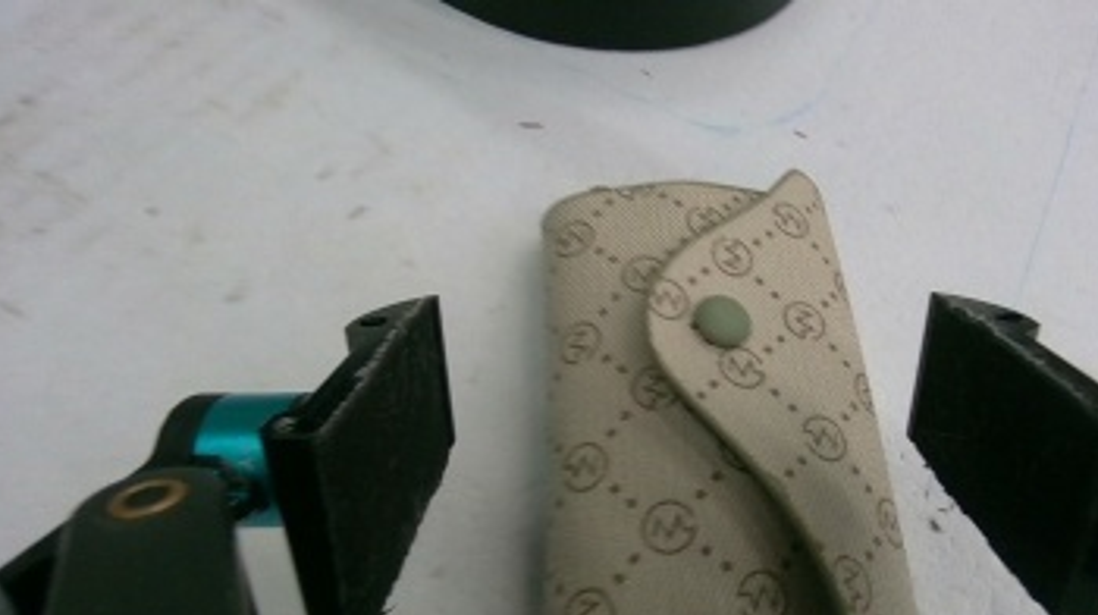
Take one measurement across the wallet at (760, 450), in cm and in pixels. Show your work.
Actual span ≈ 6.2 cm
Edge pixels: (555, 462), (880, 444)
Span in pixels = √((880 − 555)² + (462 − 444)²) = 325 px
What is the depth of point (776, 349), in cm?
13.7
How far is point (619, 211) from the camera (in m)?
0.155
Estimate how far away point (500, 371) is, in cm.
14.6
